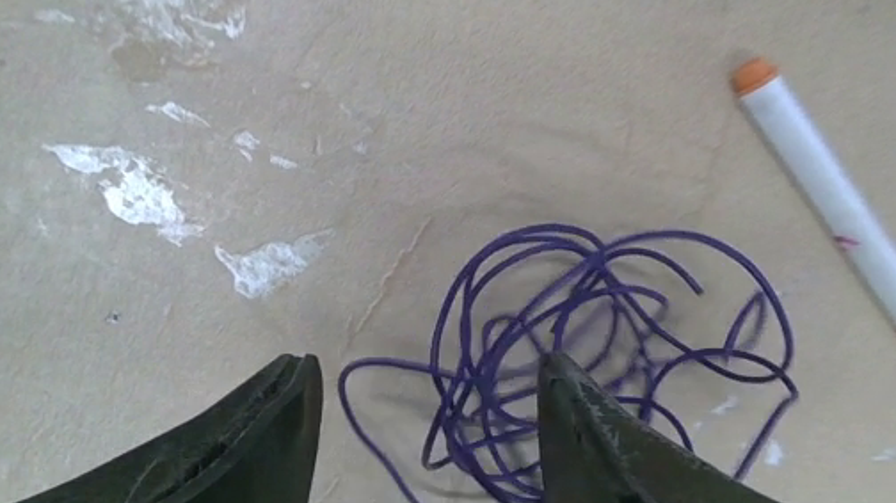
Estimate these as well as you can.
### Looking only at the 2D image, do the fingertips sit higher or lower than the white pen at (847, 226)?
Lower.

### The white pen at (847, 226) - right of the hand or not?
Yes.

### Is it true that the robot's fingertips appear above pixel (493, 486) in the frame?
Yes.

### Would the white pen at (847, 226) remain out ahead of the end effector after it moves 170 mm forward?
No.

